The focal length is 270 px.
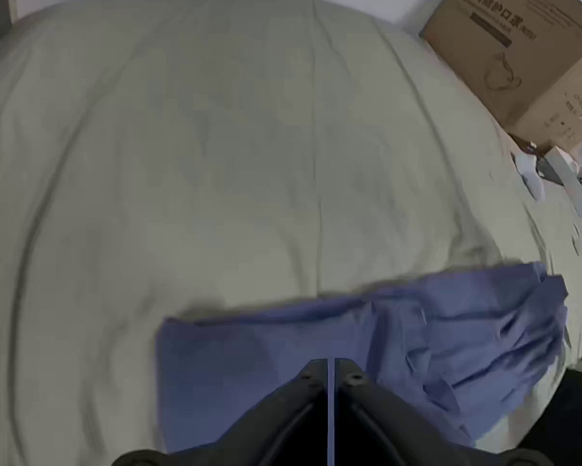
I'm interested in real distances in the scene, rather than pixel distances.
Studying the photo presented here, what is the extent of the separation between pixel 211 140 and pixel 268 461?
255 mm

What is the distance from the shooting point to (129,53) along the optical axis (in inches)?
11.88

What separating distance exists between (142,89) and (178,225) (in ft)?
0.61

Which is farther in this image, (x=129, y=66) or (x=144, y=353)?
(x=129, y=66)

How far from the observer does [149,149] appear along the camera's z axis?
0.787ft

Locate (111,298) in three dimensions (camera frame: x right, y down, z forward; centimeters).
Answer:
(-16.3, 5.5, 21.0)

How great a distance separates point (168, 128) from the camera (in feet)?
0.81

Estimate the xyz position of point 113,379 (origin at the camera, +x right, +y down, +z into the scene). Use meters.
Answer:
(-0.161, 0.122, 0.186)

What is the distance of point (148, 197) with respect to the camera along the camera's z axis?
22.7 cm

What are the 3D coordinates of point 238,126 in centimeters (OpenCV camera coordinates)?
(-5.5, -10.9, 26.6)

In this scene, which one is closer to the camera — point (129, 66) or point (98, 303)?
point (98, 303)

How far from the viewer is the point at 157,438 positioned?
0.542ft

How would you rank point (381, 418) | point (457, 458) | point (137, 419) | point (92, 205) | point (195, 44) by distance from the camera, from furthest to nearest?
point (195, 44)
point (92, 205)
point (137, 419)
point (381, 418)
point (457, 458)

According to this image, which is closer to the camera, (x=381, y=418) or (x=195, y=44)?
(x=381, y=418)

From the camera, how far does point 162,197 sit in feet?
0.74

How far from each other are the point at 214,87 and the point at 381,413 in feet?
1.06

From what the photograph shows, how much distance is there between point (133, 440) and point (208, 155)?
0.871 ft

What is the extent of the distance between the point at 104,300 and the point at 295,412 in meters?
0.23

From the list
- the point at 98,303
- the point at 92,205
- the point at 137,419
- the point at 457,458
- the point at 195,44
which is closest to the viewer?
the point at 457,458

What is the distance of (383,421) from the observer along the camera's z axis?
60mm

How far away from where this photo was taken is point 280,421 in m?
0.06

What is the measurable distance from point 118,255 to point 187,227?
74 mm

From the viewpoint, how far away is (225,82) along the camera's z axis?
0.929ft
